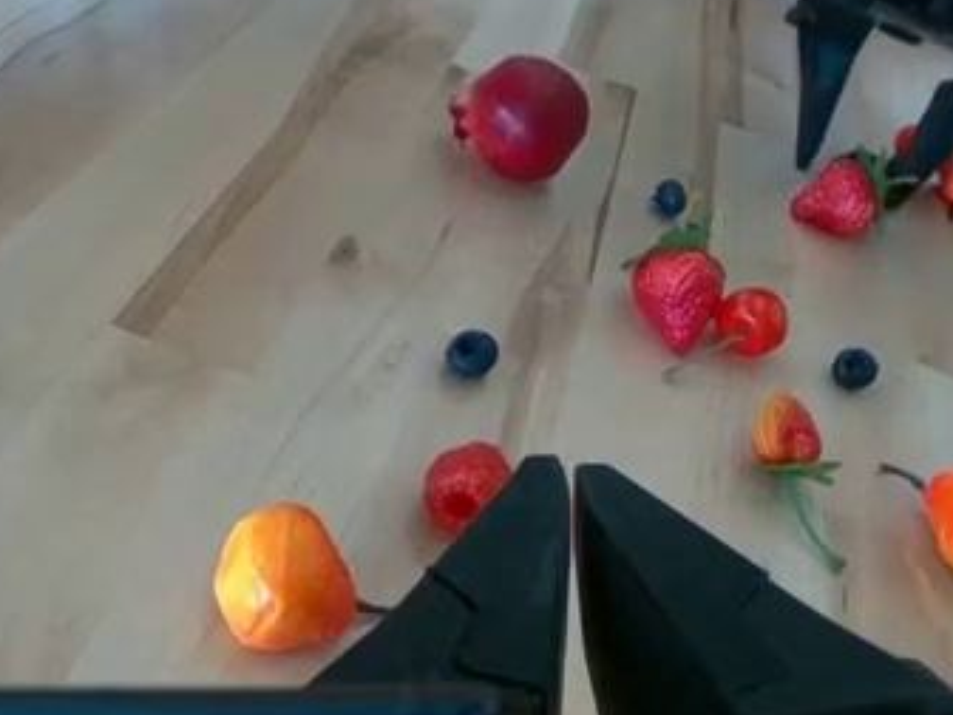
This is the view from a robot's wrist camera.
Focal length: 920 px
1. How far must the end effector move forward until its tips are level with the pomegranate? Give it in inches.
10.8 inches along the approach axis.
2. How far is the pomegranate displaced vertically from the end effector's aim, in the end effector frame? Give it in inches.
0.6 inches up relative to the gripper axis.
